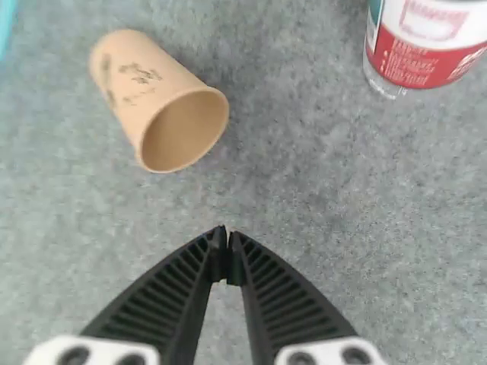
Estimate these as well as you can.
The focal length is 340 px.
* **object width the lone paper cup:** 0.060 m
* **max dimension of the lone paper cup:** 0.112 m
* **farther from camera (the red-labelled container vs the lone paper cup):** The lone paper cup
